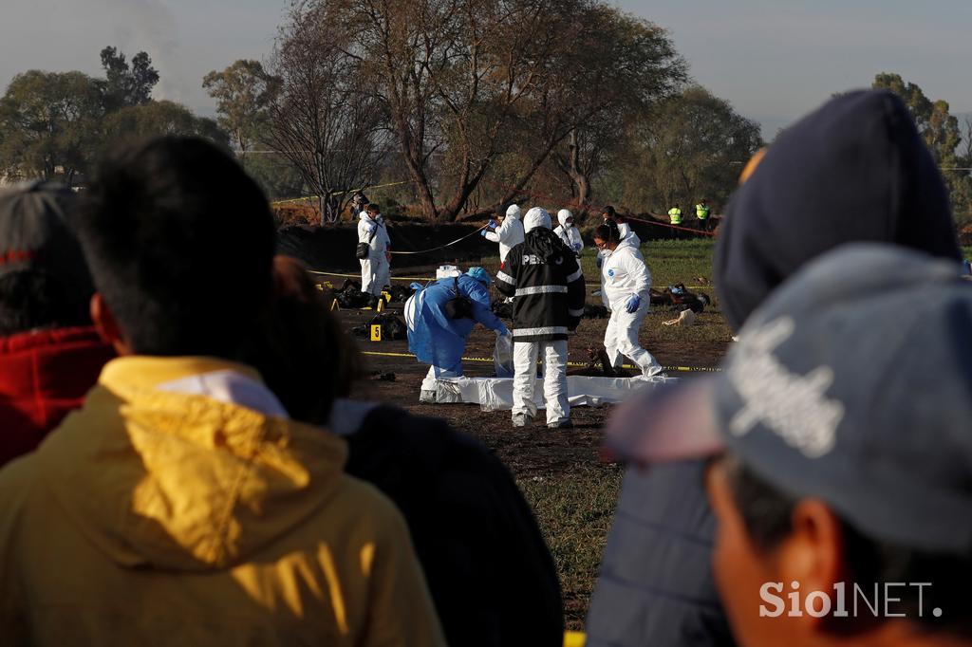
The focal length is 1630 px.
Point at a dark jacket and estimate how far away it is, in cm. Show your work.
Location: (462, 528)
Endpoints: (379, 406), (544, 645)
Apparent size = sqrt((544 - 379)^2 + (645 - 406)^2) = 290 px
Actual size ≈ 38.6 cm
Distance from the camera = focal length * actual size / apparent size = 1630 * 38.6 / 290 = 217.0 cm
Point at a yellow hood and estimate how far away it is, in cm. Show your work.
Location: (183, 469)
Endpoints: (40, 451), (337, 486)
Apparent size = sqrt((337 - 40)^2 + (486 - 451)^2) = 299 px
Actual size ≈ 37.5 cm
Distance from the camera = focal length * actual size / apparent size = 1630 * 37.5 / 299 = 204.4 cm
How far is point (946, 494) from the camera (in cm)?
185.6
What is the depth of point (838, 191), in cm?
204.3
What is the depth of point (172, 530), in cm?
203.3
